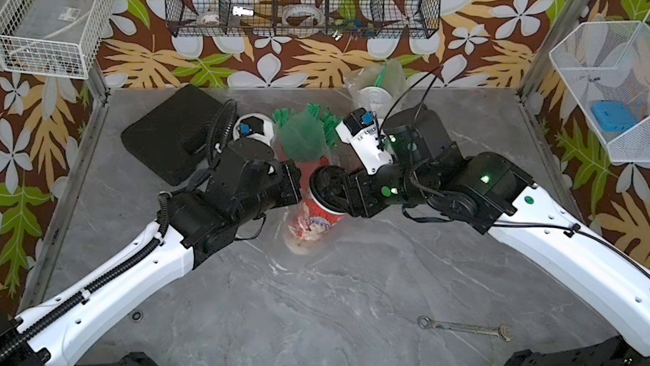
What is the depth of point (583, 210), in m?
1.052
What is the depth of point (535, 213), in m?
0.470
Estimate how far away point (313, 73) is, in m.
1.233
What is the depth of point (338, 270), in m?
0.916
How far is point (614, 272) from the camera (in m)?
0.432
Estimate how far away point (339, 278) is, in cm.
90.4
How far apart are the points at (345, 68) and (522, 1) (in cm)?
44.8
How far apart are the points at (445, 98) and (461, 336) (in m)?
0.635
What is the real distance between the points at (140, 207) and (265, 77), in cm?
48.5
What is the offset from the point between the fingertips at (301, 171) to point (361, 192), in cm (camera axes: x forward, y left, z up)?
-16.0, -7.9, -1.6
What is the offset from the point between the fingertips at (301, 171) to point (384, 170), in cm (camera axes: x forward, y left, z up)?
-15.6, -11.3, 1.3
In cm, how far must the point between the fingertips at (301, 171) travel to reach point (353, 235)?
26.9
